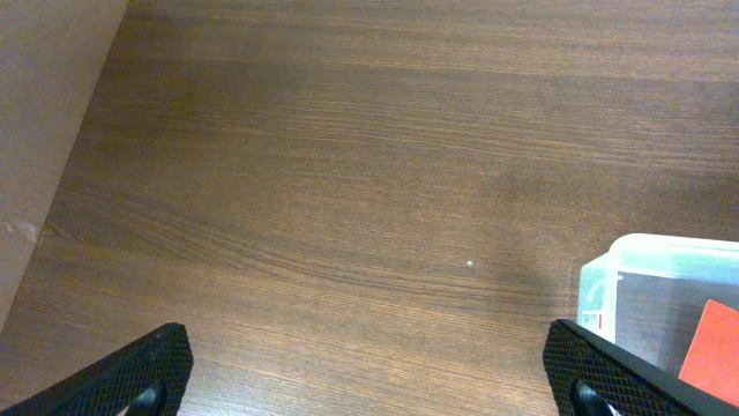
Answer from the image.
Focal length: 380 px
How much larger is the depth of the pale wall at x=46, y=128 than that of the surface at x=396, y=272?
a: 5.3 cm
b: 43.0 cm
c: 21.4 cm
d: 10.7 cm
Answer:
d
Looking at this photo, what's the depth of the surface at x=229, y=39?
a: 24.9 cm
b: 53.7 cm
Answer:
b
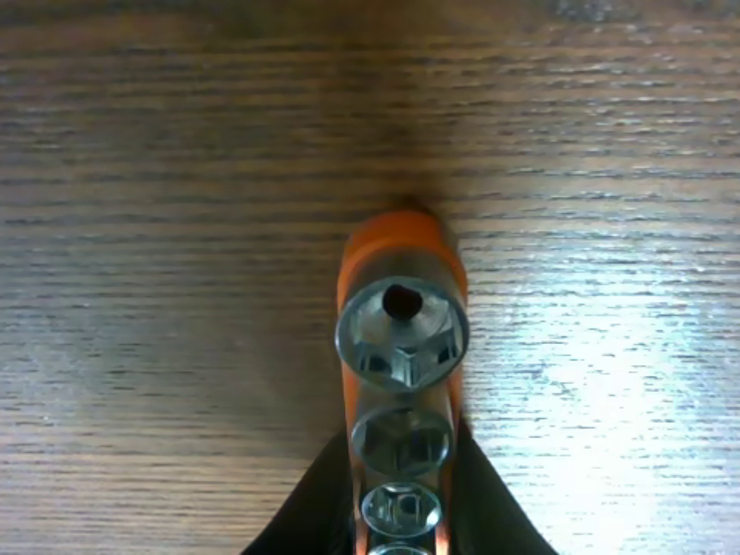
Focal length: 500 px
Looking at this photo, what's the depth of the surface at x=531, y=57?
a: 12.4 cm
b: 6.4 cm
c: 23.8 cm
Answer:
b
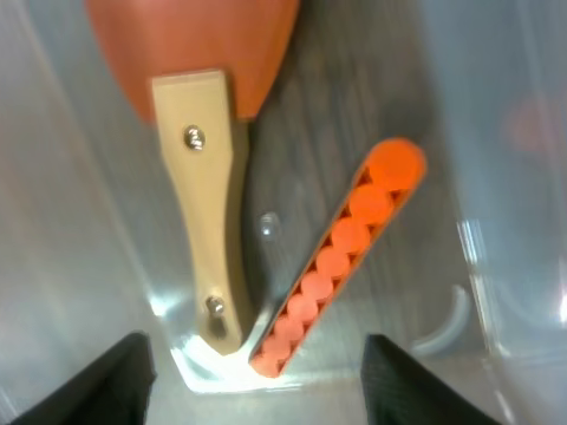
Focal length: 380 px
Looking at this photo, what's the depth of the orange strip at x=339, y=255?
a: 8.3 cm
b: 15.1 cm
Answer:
b
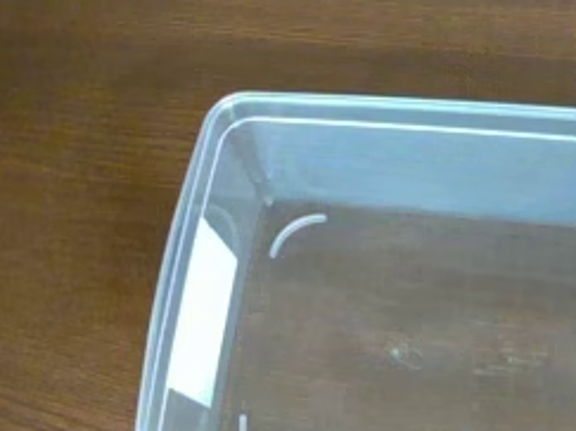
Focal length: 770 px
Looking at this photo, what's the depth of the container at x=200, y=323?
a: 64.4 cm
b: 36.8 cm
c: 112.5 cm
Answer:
b
